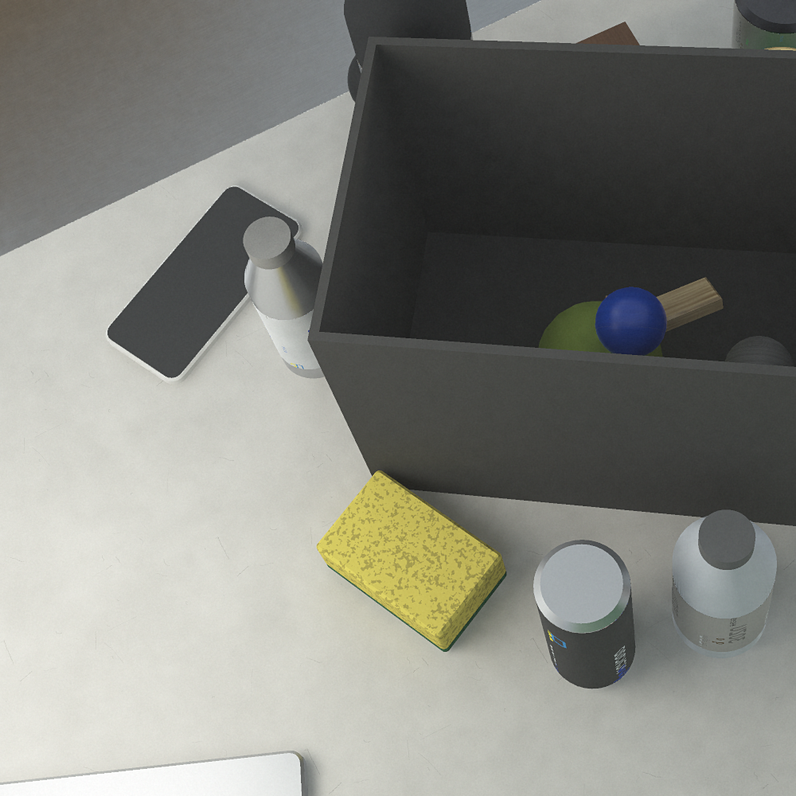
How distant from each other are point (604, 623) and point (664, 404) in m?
0.123

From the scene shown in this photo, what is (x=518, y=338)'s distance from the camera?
41.50 inches

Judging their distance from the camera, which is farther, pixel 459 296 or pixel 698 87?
pixel 459 296

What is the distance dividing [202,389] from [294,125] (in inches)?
8.78

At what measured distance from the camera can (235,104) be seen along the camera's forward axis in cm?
212.7

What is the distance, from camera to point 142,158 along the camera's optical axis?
2115mm

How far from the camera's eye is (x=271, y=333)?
1.026 m

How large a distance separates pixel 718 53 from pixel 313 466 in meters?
0.381

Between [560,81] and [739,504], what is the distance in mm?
280

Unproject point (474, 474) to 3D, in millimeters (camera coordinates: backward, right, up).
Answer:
(-978, 48, -48)

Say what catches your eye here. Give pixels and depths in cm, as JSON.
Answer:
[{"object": "ball", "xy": [630, 321], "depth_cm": 90.7}, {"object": "phone", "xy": [193, 290], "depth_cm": 110.5}]

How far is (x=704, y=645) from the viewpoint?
3.048 ft

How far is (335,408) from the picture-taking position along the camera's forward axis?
1.058 metres

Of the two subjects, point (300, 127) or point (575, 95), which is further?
point (300, 127)

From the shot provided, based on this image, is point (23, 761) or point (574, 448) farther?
point (23, 761)

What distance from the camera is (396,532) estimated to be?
3.192 ft

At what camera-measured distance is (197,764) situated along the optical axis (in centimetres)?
95.8

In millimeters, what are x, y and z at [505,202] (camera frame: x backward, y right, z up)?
(-1046, 73, 133)
